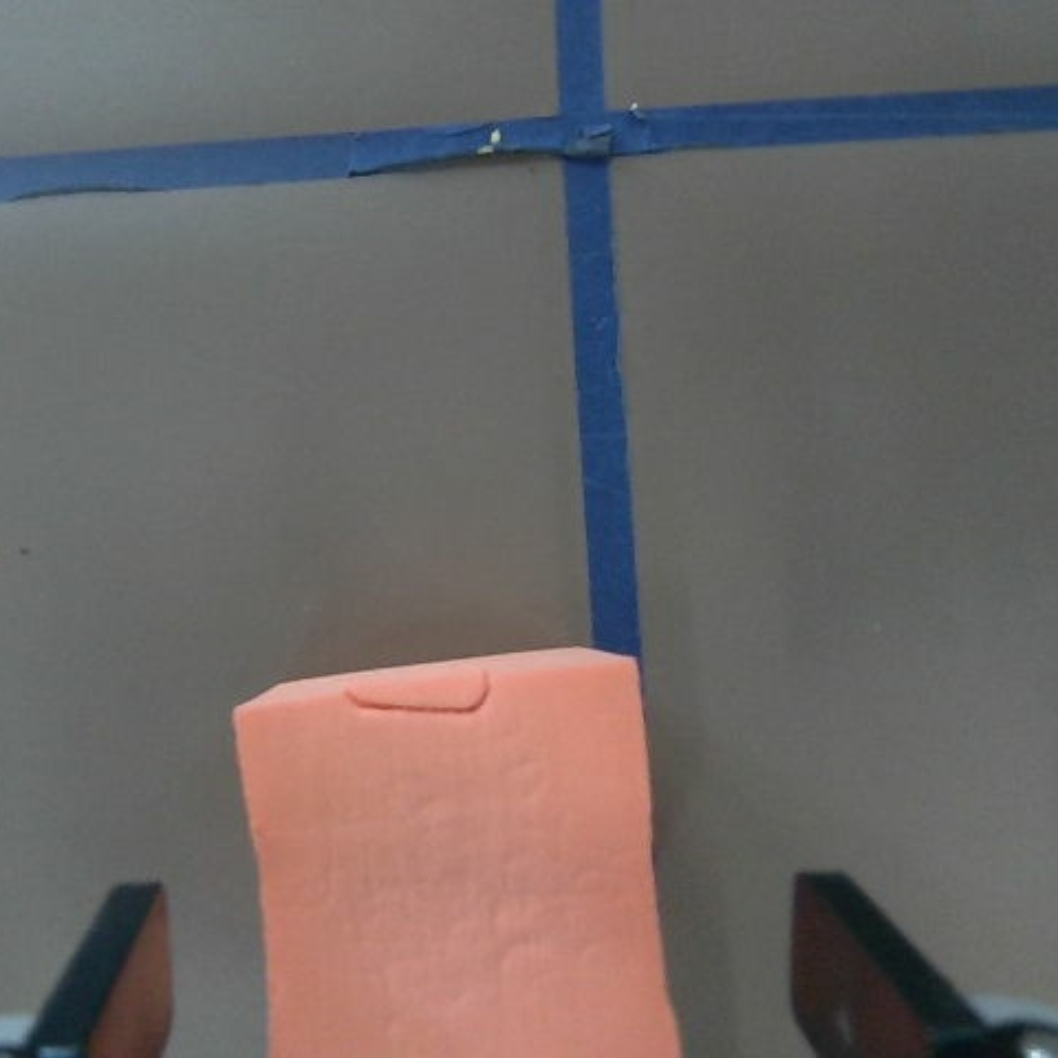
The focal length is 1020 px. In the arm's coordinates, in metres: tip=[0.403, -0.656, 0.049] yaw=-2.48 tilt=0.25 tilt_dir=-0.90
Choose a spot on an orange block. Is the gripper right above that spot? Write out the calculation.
Orange block: pixel (452, 814)
Spot straight below the gripper: (473, 901)
Offset right in the picture ≈ -0.003 m
Offset up in the picture ≈ 0.015 m
Picture right, in the arm's axes = (cos(yaw), sin(yaw)) = (cos(-2.48), sin(-2.48)) = (-0.789, -0.614)
Picture up, in the arm's axes = (-sin(yaw), cos(yaw)) = (0.614, -0.789)
Move = offset right · picture right + offset up · picture up = -0.003 · (-0.789, -0.614) + 0.015 · (0.614, -0.789) = (0.012, -0.010) m
Target = tip + move = (0.403, -0.656) + (0.012, -0.010) = (0.415, -0.666) m
Distance to move = √(0.012² + (-0.010)²) = 0.016 m
Lined up (within 0.02 m)? 0.016 < 0.02, so yes
